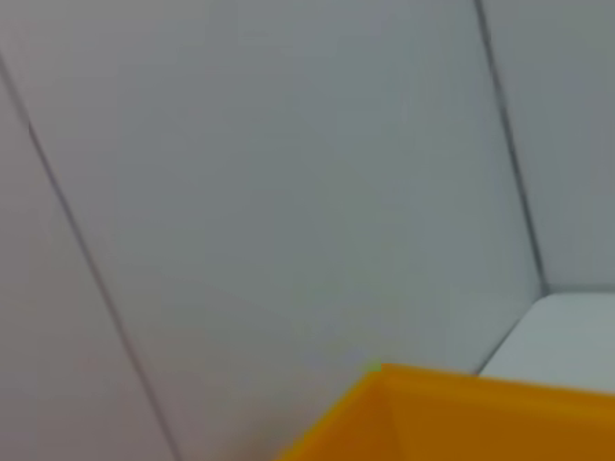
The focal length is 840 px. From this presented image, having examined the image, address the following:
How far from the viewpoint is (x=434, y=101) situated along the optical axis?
0.583 m

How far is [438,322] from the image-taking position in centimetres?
58.5

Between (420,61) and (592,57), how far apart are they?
13.9cm

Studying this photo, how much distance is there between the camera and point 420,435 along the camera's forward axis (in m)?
0.425

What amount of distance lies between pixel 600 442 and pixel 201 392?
0.185m

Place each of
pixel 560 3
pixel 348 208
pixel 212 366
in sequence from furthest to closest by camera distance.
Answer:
pixel 560 3, pixel 348 208, pixel 212 366

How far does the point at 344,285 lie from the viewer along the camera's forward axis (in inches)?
19.85

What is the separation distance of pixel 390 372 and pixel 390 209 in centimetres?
14.4

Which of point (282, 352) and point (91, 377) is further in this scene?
point (282, 352)

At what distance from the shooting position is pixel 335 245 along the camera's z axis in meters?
0.498

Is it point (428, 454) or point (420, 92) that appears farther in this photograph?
point (420, 92)

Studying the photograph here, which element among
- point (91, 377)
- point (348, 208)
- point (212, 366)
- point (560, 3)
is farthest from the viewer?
point (560, 3)

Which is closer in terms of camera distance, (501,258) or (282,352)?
(282,352)

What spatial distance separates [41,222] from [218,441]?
149 millimetres

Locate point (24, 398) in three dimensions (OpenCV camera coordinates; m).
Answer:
(-0.116, 0.069, 0.339)

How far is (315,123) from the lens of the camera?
485 millimetres

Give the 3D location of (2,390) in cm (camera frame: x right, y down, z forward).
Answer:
(-12.2, 6.4, 33.2)

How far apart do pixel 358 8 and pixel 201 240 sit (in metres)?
0.192

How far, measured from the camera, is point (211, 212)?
1.381 feet

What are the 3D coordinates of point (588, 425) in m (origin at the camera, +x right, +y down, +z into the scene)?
(0.119, 0.083, 0.360)

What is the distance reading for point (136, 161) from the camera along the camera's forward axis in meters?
0.386

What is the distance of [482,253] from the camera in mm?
632

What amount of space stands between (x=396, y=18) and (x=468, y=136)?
11.3cm
